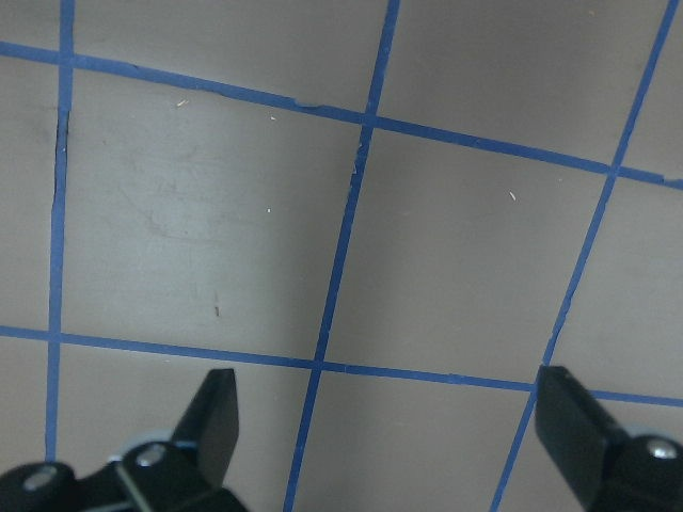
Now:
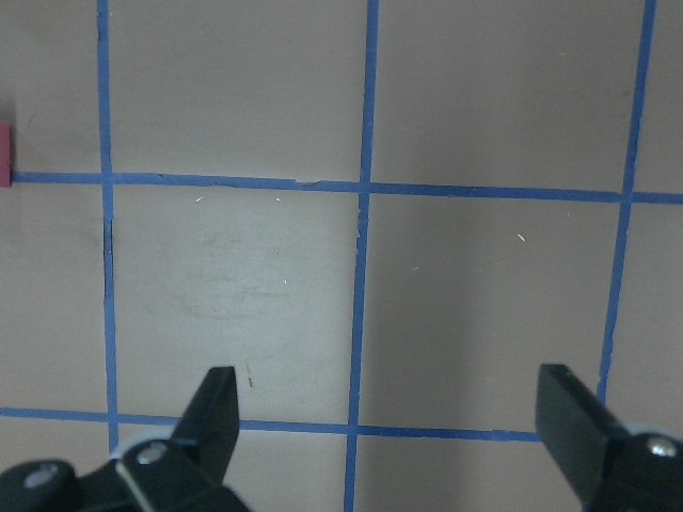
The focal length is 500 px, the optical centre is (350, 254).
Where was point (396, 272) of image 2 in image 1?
[386, 214]
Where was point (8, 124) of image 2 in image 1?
out of view
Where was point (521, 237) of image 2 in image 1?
[512, 195]
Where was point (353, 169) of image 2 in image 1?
[360, 97]
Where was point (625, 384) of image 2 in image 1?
[572, 341]
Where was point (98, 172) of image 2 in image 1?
[55, 49]
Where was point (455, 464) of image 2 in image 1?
[409, 402]
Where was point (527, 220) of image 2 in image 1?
[522, 179]
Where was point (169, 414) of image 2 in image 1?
[122, 337]
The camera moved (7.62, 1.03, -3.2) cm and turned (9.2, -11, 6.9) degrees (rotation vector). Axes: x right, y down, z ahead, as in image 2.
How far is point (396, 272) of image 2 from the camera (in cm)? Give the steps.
Match in image 1: (386, 214)
Lens distortion: small
With the camera's turn undone = (386, 214) rotated by (-9.2, 11, -6.9) degrees = (485, 284)
Parallax in x = 485 − 396 = 89 px
Pixels from centre = 485 − 350 = 135 px
Depth = (focal length × move right − pixels from centre × move ahead) / parallax = (500 × 7.62 − 135 × (-3.2)) / 89 = (3810 − (-432)) / 89 = 4242 / 89 = 47.7 cm
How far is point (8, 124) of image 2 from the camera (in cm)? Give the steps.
Match in image 1: out of view, so can't triangulate
Depth ≈ 45.9 cm
